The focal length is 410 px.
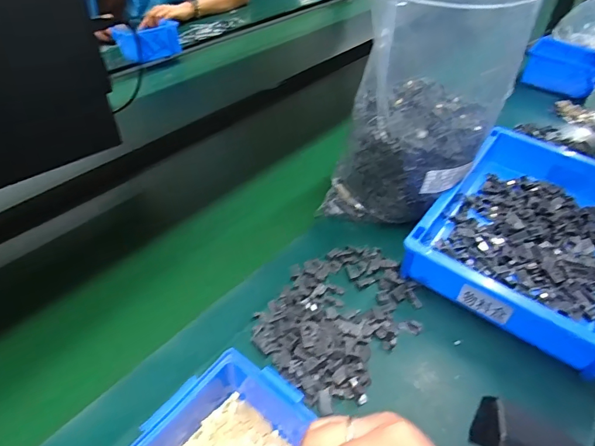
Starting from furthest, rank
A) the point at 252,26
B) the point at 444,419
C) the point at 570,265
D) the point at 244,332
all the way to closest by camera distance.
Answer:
the point at 252,26, the point at 570,265, the point at 244,332, the point at 444,419

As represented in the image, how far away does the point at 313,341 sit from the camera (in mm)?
408

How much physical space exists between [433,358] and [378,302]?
0.255 ft

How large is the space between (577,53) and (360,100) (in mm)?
598

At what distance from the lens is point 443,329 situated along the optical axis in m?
0.440

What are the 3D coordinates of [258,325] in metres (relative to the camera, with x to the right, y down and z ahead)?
(-0.040, 0.104, 0.426)

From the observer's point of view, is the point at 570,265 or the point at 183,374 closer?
the point at 183,374

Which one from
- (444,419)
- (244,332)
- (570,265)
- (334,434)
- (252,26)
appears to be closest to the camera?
(334,434)

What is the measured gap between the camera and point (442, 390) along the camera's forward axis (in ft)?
1.318

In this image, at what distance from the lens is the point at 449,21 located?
0.475 meters

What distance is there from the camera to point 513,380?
15.98 inches

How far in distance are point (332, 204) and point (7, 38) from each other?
19.77 inches

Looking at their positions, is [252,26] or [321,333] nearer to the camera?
[321,333]

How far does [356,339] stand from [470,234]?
8.37 inches

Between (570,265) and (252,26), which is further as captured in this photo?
(252,26)

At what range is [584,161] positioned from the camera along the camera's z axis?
56.7 cm

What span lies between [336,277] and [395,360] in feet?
0.369

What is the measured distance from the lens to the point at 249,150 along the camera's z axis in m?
0.809

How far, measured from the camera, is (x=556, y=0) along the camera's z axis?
103.7cm

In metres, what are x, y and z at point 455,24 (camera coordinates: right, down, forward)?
(0.186, -0.234, 0.469)

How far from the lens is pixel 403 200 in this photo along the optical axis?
49.4 centimetres

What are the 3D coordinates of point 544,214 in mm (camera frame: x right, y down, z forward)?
(315, -11, 521)

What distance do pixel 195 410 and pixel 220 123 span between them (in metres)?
0.546
